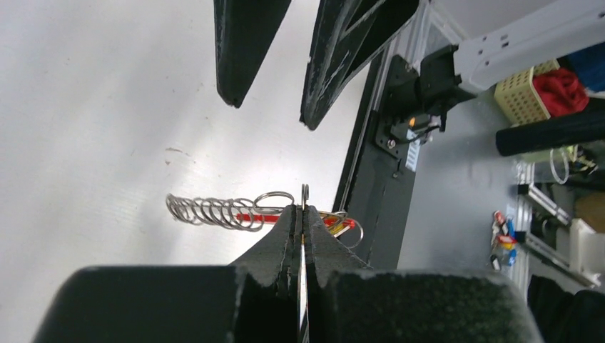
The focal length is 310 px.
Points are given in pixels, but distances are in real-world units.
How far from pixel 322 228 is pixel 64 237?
0.298m

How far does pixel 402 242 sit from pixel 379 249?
0.183ft

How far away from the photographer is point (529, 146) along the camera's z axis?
2.398ft

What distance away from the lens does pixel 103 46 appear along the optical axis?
1.085 feet

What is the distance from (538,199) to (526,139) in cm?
22.0

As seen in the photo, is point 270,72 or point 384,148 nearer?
point 270,72

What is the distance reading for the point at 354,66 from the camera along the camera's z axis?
145mm

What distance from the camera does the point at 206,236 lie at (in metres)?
0.360

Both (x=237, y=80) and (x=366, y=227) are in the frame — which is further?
(x=366, y=227)

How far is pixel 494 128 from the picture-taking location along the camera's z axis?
2.590 feet

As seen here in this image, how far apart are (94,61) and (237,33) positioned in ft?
0.920

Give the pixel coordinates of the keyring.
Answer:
(214, 212)

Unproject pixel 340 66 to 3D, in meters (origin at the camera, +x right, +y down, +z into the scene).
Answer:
(0.014, -0.046, 0.133)

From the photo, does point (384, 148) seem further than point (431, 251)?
No

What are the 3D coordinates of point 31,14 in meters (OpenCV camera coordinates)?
(-0.270, -0.156, 0.301)

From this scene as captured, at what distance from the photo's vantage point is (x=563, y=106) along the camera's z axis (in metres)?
0.821

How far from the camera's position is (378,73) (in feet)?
1.869

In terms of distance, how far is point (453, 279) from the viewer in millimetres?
33
